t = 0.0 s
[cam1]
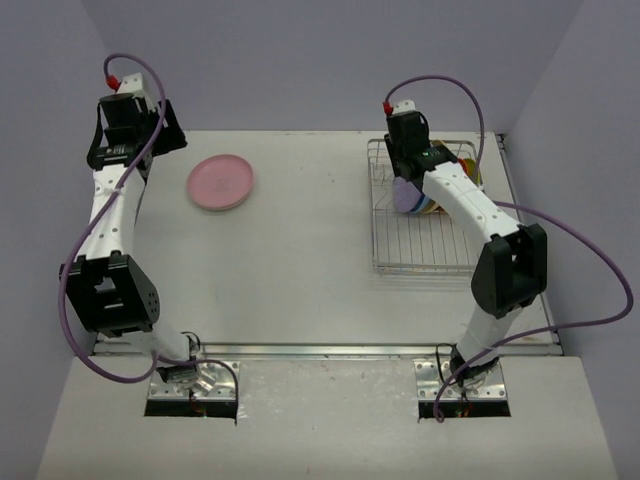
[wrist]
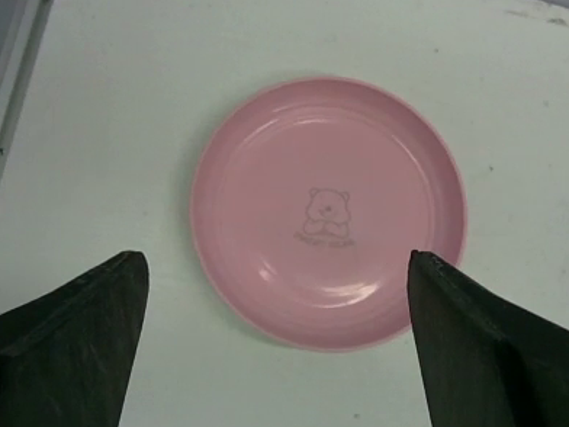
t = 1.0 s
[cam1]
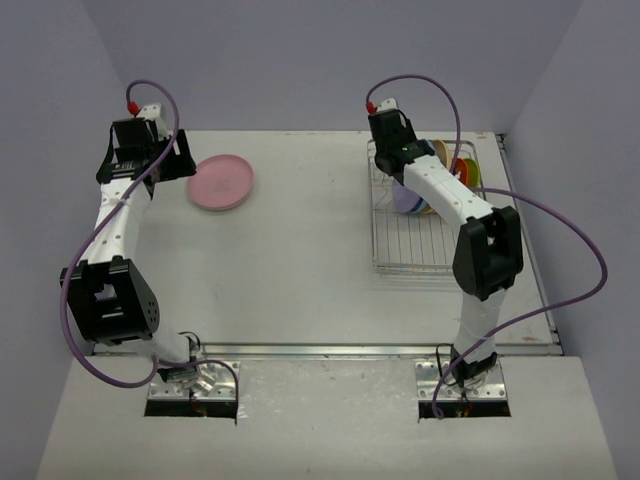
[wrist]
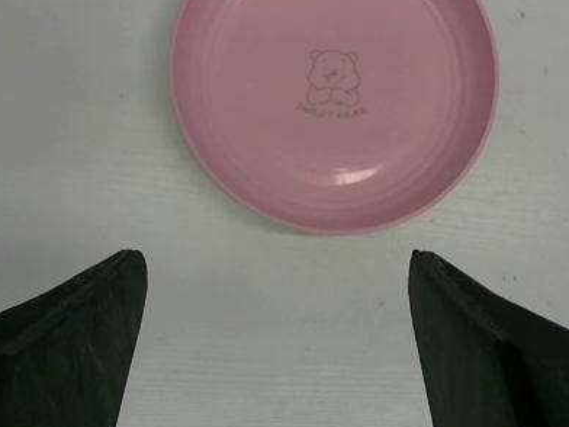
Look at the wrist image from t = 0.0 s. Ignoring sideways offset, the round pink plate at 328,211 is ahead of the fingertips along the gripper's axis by 7 inches.
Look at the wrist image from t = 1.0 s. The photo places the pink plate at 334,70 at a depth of 14 inches.
